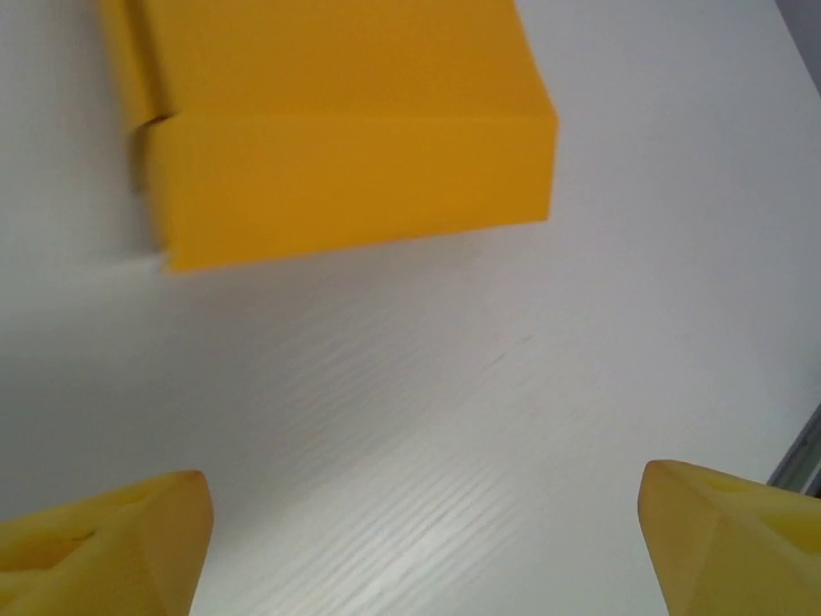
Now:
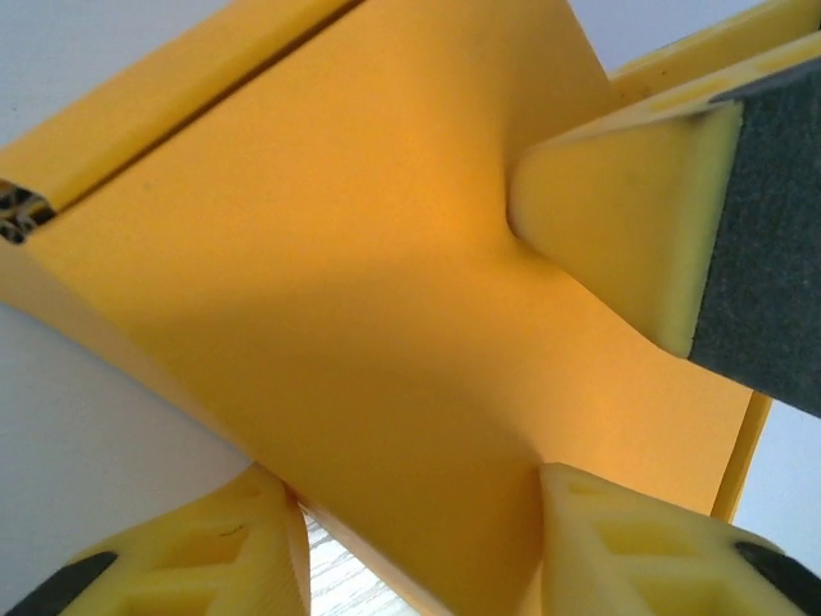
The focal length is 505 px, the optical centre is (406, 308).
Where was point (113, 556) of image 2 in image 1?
on the gripper
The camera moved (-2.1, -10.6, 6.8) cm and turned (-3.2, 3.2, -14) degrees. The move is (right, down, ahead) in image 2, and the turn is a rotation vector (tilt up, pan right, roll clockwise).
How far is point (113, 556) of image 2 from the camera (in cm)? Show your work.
Match in image 1: it moves with the camera, so can't triangulate
Estimated depth ≈ 6.4 cm
